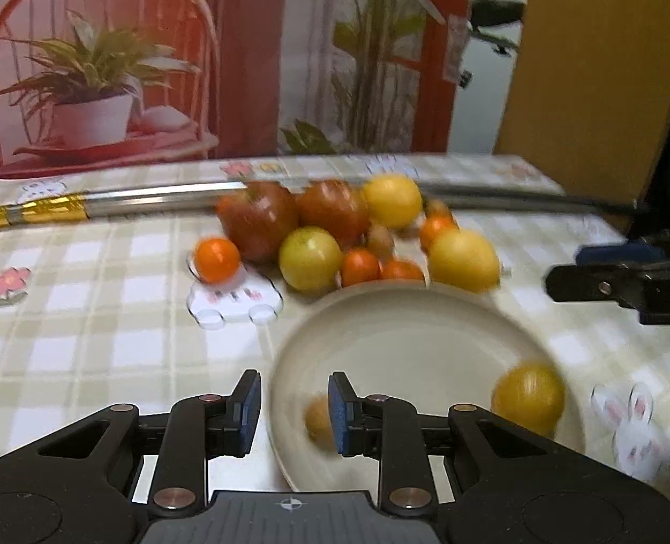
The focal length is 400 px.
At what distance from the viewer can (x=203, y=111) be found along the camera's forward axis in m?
0.63

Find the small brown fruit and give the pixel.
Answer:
[318, 418]

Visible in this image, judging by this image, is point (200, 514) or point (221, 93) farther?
point (221, 93)

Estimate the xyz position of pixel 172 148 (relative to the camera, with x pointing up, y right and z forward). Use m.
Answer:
(0.221, -0.281, 0.642)

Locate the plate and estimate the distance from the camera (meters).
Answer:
(407, 319), 0.283 meters

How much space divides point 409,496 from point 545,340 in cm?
28.6

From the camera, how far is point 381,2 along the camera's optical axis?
0.61m

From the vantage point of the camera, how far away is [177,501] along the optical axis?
0.183 ft

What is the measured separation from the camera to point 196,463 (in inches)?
2.72

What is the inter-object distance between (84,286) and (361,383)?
0.745ft

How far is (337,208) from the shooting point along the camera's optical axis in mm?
330

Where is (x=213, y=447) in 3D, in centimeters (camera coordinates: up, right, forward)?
(-4.7, -3.2, 9.6)

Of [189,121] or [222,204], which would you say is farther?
[189,121]

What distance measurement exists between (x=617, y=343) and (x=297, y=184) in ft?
1.16

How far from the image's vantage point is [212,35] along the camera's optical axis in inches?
21.61

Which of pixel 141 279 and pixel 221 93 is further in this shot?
pixel 221 93

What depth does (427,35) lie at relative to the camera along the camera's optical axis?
673 mm

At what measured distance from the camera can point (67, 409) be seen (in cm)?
19.2

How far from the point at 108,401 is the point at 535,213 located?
511mm
